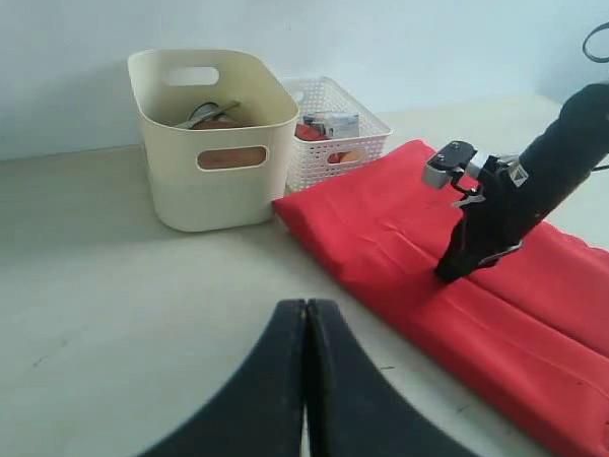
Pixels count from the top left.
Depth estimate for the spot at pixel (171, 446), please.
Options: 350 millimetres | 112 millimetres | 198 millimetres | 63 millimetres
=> 63 millimetres
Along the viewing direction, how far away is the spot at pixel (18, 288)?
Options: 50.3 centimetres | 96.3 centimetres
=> 50.3 centimetres
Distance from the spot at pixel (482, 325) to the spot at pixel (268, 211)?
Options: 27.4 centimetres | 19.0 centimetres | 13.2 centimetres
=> 27.4 centimetres
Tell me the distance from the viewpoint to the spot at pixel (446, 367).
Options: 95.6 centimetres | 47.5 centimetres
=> 47.5 centimetres
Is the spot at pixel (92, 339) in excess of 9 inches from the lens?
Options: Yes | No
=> Yes
